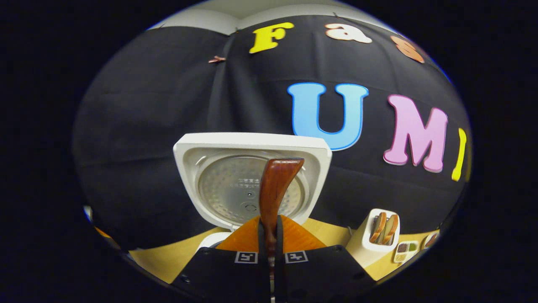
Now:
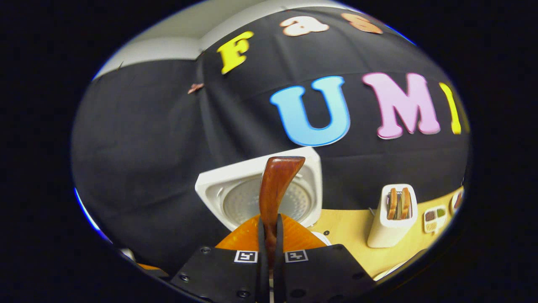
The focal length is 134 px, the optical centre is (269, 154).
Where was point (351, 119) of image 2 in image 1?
[362, 133]
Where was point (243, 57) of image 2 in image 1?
[276, 43]
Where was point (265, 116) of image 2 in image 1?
[277, 103]
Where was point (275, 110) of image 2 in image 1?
[290, 100]
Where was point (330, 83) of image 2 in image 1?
[354, 91]
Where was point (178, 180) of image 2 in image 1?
[165, 143]
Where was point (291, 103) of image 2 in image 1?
[308, 98]
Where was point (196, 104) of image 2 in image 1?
[211, 74]
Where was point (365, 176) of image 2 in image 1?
[354, 195]
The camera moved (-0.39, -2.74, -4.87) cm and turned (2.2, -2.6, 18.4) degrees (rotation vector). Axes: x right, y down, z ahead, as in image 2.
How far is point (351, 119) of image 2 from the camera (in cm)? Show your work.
Same point in image 1: (362, 133)
Lens distortion: too large to triangulate
Estimated depth ≈ 45.9 cm
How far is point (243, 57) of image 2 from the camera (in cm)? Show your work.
Same point in image 1: (276, 43)
Lens distortion: too large to triangulate
Estimated depth ≈ 52.2 cm
